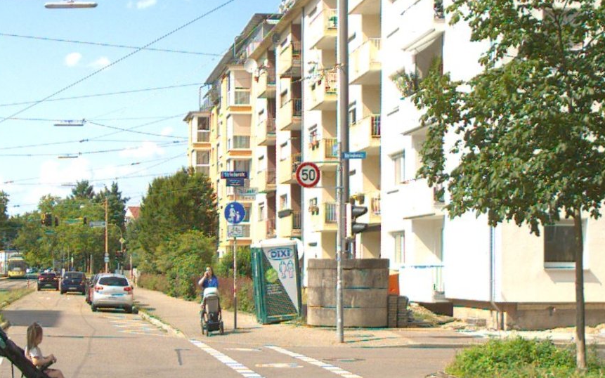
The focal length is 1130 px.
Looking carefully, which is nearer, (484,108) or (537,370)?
(537,370)

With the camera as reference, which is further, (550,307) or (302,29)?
(302,29)

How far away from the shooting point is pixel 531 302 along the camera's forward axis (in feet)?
106

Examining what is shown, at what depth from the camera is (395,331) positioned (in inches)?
1138

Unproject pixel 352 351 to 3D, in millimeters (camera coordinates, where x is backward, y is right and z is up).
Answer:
(-23468, 1017, -3193)

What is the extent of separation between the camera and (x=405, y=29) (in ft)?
130

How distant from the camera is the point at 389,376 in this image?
17.1 meters

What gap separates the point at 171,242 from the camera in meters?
75.1

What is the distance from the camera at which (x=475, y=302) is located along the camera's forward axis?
34.7 meters

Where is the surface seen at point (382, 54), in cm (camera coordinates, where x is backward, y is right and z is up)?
(-4399, 298, 482)

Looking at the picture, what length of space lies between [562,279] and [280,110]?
3164cm

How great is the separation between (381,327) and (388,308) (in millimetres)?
926

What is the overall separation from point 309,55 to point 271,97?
40.4 feet

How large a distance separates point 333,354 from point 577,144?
26.8 ft

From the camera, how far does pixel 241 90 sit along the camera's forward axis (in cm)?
7604

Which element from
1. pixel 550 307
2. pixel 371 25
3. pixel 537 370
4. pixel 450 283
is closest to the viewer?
pixel 537 370

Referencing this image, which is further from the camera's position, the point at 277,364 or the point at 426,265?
the point at 426,265

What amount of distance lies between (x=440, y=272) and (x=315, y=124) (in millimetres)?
17995

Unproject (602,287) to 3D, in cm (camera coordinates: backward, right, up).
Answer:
(-3253, 828, -264)

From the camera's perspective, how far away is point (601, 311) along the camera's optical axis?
3279 cm

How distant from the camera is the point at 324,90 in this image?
5516 cm

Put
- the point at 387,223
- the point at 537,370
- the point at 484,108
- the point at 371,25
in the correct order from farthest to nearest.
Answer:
the point at 371,25 → the point at 387,223 → the point at 484,108 → the point at 537,370

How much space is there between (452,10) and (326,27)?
3551cm
